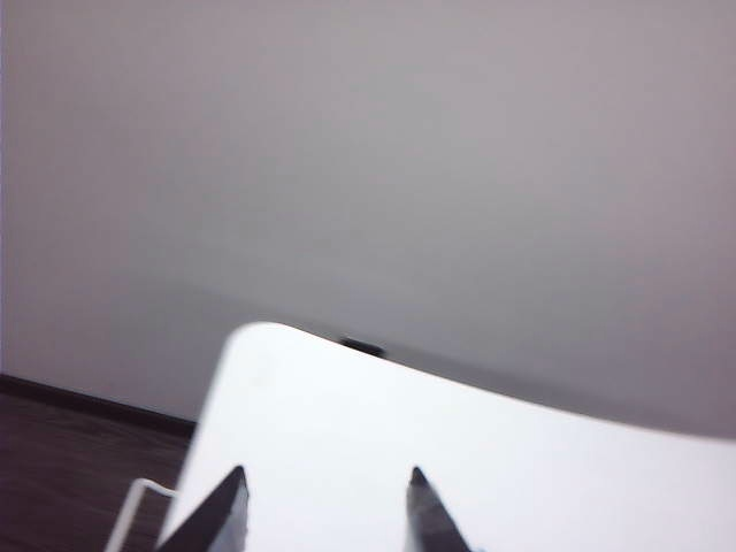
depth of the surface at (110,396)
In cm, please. 113.1 centimetres.
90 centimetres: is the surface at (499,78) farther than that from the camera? Nope.
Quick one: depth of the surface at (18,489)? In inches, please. About 38.7 inches.
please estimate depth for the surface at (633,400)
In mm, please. 1043 millimetres.
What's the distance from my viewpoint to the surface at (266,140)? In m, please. Close to 0.781 metres.
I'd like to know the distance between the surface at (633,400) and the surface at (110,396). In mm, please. It's about 1085 millimetres.
